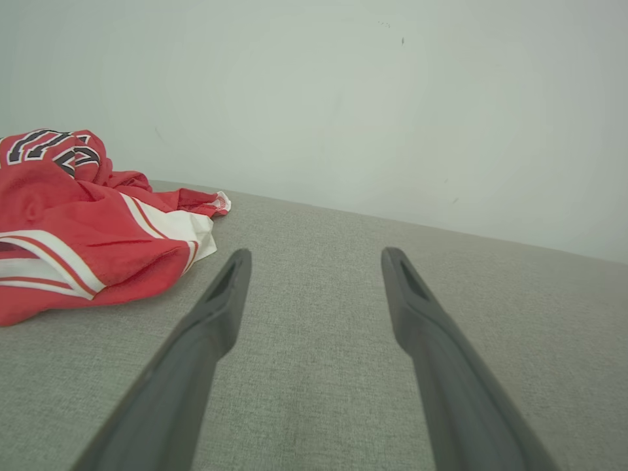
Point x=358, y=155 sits 0.615 m from the camera.
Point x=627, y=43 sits 0.512 m from the camera.
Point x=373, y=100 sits 0.572 m from the camera.
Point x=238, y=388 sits 0.206 m from the camera.
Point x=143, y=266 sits 0.227 m from the camera.
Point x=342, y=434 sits 0.191 m from the camera.
